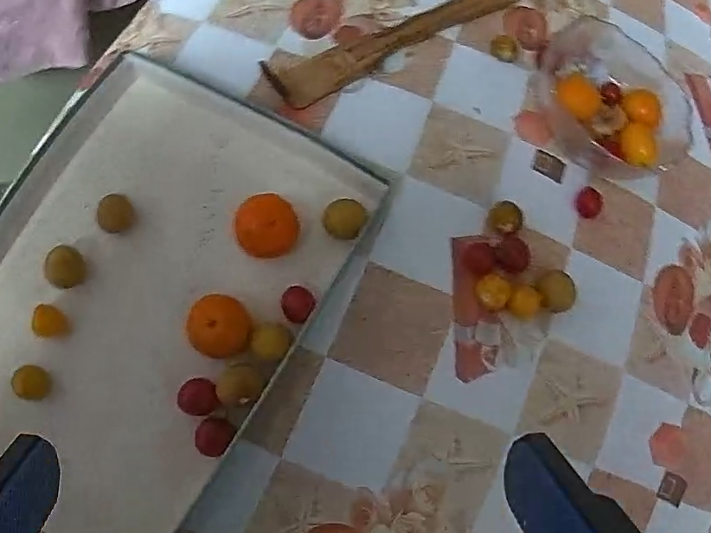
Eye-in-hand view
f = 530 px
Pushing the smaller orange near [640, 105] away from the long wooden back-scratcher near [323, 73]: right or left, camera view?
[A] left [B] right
B
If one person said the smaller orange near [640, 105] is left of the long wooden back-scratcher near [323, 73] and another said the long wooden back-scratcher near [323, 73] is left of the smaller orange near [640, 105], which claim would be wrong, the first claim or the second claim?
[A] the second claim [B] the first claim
B
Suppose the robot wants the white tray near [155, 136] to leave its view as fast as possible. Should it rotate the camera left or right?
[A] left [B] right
B
